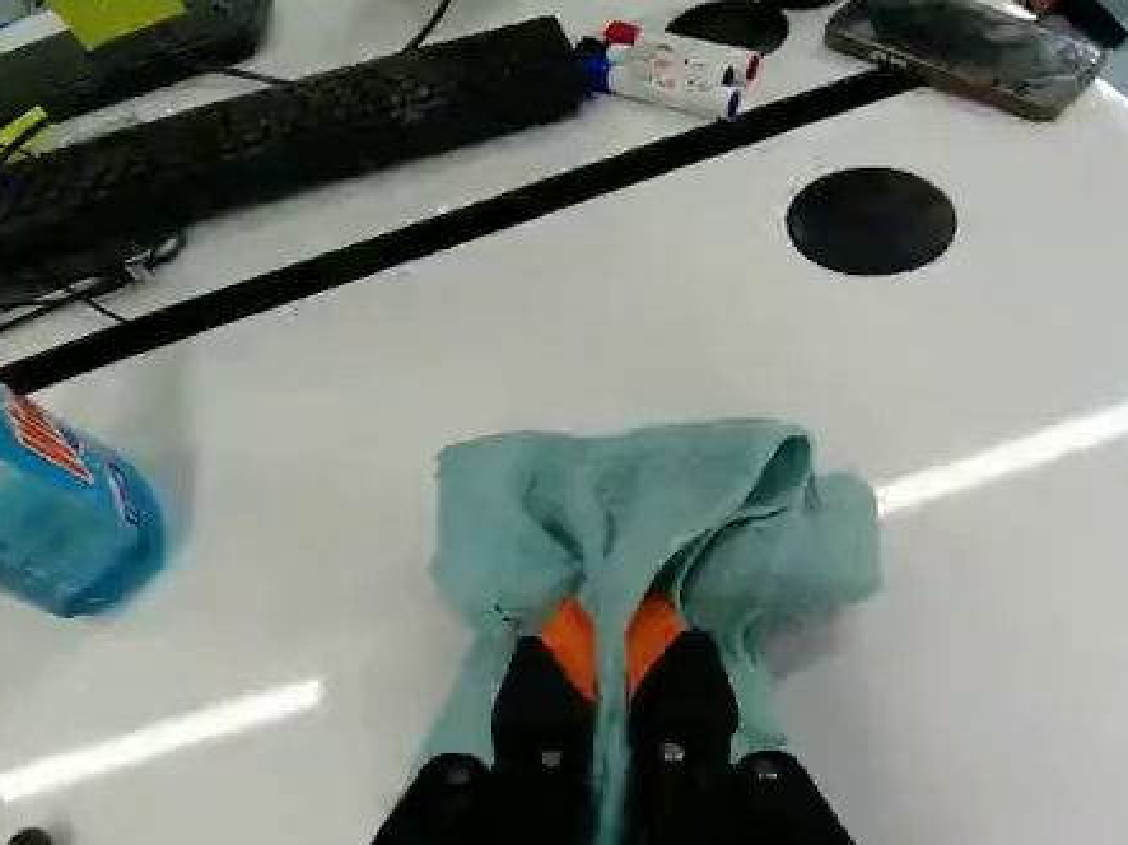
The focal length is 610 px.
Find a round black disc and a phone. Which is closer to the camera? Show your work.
Round black disc: at (869, 222), depth ≈ 33.9 cm
Phone: at (966, 44), depth ≈ 38.2 cm
Compare the depths: 33.9 < 38.2
Answer: round black disc
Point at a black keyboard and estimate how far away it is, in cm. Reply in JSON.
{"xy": [306, 146], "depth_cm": 39.9}
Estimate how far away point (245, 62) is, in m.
0.53
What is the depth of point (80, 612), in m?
0.28
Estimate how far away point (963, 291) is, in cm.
30.9
